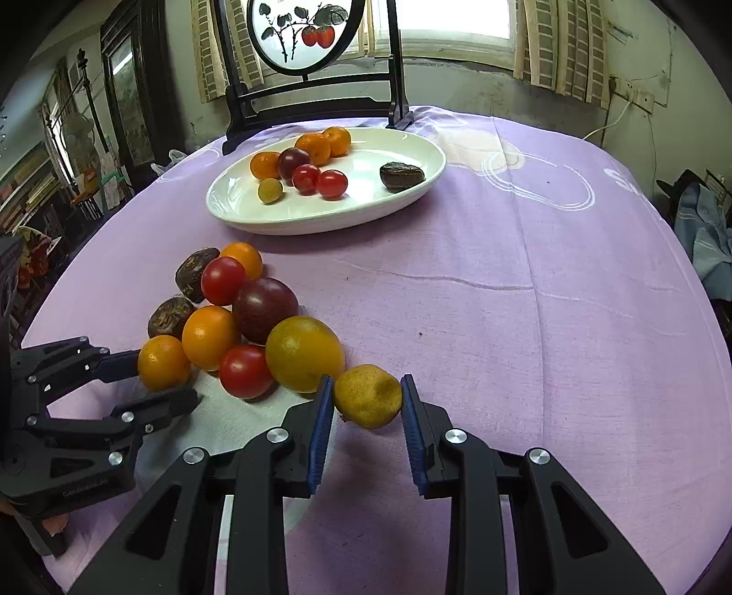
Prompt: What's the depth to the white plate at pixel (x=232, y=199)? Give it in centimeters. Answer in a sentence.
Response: From where the picture was taken, the white plate at pixel (x=232, y=199) is about 27.2 centimeters away.

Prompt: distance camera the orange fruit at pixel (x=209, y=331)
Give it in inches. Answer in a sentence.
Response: The estimated depth of the orange fruit at pixel (x=209, y=331) from the camera is 5.4 inches.

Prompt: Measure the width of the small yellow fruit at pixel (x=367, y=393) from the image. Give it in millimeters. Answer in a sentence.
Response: The width across the small yellow fruit at pixel (x=367, y=393) works out to 27 millimeters.

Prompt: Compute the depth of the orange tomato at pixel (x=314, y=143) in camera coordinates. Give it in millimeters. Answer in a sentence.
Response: The orange tomato at pixel (x=314, y=143) appears at a camera distance of 286 millimeters.

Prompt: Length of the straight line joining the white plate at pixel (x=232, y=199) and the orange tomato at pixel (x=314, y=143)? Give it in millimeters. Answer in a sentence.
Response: Measured in 3D, the distance from the white plate at pixel (x=232, y=199) to the orange tomato at pixel (x=314, y=143) is 115 millimeters.

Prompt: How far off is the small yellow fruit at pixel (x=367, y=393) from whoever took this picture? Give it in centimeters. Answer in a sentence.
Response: From the lens, the small yellow fruit at pixel (x=367, y=393) is about 10.5 centimeters away.

